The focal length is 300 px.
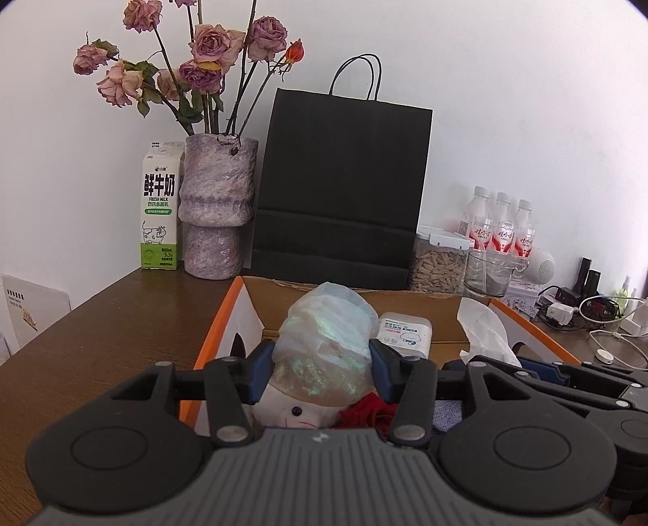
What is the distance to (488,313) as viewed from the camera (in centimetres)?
19.3

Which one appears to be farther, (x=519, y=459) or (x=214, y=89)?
(x=214, y=89)

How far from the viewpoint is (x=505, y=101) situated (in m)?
0.495

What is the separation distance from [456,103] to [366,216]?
0.331m

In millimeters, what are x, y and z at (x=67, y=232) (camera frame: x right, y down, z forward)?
(-664, -99, 575)

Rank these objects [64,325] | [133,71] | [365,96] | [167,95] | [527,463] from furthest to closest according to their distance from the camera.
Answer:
[365,96] → [167,95] → [133,71] → [64,325] → [527,463]

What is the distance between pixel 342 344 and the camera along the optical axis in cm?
12.8

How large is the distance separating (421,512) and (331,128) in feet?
1.553

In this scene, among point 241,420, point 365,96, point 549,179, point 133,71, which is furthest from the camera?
point 549,179

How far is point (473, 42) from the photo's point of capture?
1.495 ft

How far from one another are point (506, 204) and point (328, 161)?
383 millimetres

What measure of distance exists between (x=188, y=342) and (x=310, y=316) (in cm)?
23.1

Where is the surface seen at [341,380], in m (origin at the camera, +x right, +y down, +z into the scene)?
(0.008, 0.047, 0.124)

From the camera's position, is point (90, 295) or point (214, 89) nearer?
point (214, 89)

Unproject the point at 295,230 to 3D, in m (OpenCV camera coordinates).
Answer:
(-0.042, -0.063, 0.468)

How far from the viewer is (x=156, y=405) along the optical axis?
65 mm

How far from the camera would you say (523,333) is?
0.961ft

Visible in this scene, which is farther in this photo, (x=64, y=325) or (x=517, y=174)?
(x=517, y=174)

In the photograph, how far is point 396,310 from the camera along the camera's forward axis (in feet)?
1.147

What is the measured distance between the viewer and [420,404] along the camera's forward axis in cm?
7.1

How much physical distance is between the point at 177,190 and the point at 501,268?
581mm

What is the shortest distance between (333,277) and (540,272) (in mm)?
464

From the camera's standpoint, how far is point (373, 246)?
0.473 meters
